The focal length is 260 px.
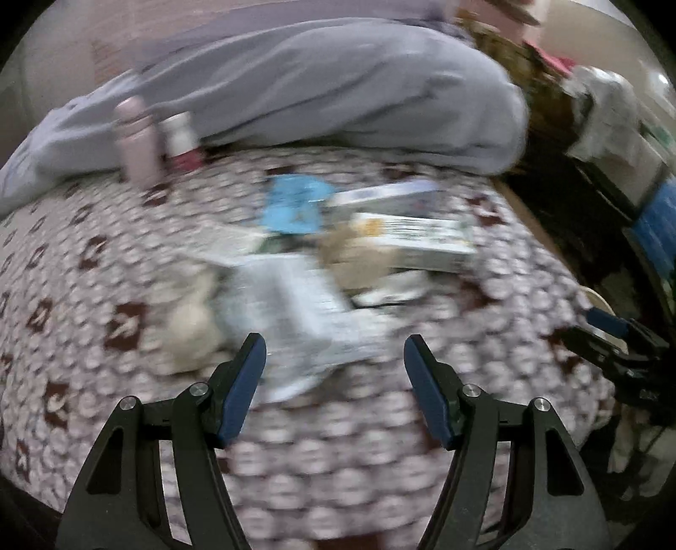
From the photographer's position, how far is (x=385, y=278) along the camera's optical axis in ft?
0.738

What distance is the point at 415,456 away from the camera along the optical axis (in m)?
0.155

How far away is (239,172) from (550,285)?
47.1 cm

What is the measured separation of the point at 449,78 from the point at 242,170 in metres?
0.337

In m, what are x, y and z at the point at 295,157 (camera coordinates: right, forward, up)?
(-0.063, 0.387, 0.192)

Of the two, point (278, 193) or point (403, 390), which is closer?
point (403, 390)

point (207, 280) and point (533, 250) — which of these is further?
point (533, 250)

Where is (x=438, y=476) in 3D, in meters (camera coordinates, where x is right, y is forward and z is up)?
(0.078, 0.142, -0.151)

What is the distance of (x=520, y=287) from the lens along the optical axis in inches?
9.80

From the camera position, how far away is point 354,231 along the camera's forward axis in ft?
0.727

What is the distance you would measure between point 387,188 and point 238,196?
0.205m

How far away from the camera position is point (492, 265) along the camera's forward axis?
0.266 meters

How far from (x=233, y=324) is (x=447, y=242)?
0.210 metres

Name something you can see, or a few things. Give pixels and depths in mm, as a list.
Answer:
- grey duvet (338, 93): 305 mm
- pink bottle (137, 142): 287 mm
- blue packet (294, 205): 301 mm
- white bottle (182, 138): 319 mm
- crumpled pale plastic wrapper (296, 313): 179 mm

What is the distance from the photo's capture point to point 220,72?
0.287 m

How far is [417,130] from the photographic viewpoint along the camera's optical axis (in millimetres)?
320

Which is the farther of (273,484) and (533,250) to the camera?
(533,250)

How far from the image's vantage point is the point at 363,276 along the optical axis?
8.56 inches
